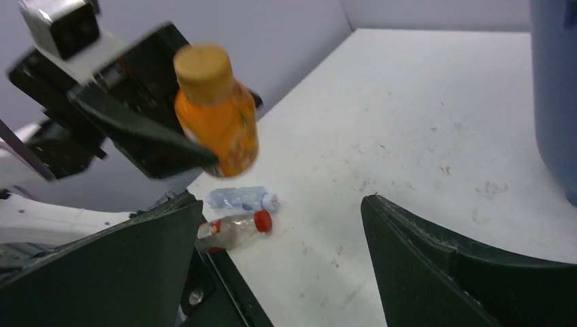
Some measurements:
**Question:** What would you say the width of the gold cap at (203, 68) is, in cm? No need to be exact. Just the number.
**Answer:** 4

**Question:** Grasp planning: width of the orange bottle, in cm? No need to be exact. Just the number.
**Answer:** 6

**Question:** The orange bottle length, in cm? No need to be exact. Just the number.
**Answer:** 11

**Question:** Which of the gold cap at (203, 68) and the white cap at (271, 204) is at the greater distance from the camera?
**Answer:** white cap

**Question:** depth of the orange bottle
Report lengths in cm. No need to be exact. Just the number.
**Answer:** 22

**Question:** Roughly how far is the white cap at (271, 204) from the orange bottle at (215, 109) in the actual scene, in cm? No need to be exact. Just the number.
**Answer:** 36

